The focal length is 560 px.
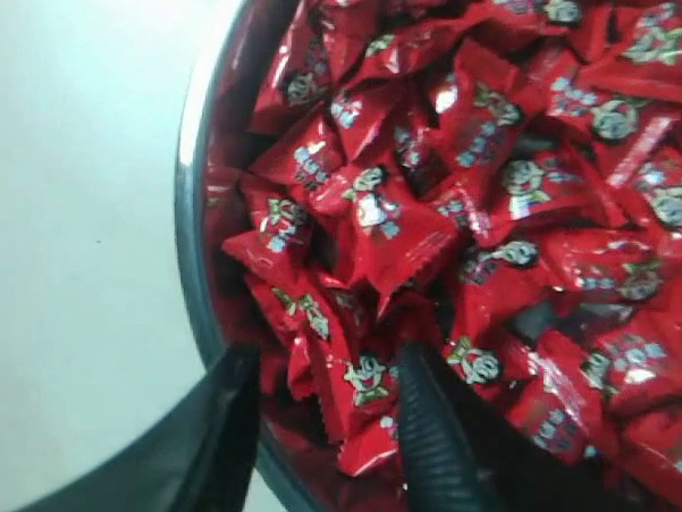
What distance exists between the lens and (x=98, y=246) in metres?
0.21

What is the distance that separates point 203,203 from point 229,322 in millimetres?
36

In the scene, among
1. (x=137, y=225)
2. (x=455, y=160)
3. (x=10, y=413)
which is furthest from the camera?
(x=10, y=413)

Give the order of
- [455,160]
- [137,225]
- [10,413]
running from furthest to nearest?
1. [10,413]
2. [137,225]
3. [455,160]

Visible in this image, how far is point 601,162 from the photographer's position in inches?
6.02

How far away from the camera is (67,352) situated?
0.22m

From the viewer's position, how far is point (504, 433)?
8.3 cm

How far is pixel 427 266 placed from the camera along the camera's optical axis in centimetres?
15.3

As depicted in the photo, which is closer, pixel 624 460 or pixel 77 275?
pixel 624 460

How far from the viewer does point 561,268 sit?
0.15 metres

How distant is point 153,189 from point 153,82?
0.129 ft

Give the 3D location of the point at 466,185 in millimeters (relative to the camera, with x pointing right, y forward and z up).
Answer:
(34, 153, 19)

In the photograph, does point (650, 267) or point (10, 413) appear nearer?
point (650, 267)

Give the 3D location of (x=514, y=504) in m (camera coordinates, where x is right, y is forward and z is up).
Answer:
(0.019, 0.065, -0.028)

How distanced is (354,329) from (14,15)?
187 mm

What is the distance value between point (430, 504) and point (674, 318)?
0.10 m

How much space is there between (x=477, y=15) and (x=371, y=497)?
141mm

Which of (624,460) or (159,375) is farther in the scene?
(159,375)

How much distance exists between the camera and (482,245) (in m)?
0.16

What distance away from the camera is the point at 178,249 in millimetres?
164

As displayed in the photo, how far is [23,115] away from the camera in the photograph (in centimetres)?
22.0

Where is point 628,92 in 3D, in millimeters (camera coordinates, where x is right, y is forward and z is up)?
(73, 143, 42)

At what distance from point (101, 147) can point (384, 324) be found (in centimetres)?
12.8
